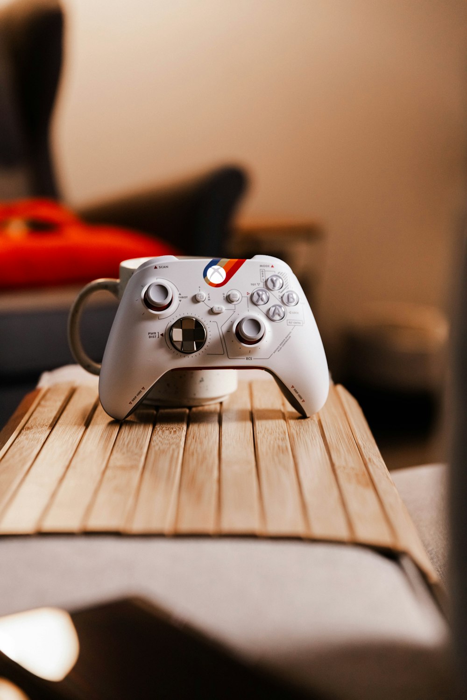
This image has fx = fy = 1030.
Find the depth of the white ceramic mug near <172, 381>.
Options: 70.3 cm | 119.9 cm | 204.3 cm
70.3 cm
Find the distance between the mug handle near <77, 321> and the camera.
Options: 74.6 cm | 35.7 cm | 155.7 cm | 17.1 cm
74.6 cm
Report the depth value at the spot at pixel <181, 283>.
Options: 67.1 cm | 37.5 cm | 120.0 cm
67.1 cm
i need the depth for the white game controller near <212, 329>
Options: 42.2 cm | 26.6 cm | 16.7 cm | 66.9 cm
66.9 cm
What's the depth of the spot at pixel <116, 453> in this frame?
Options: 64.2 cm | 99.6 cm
64.2 cm
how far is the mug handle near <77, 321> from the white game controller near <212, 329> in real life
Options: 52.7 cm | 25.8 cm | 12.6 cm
12.6 cm
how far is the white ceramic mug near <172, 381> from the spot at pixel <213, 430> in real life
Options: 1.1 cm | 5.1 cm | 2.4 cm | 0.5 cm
5.1 cm
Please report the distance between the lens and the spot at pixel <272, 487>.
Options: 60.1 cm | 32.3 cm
60.1 cm
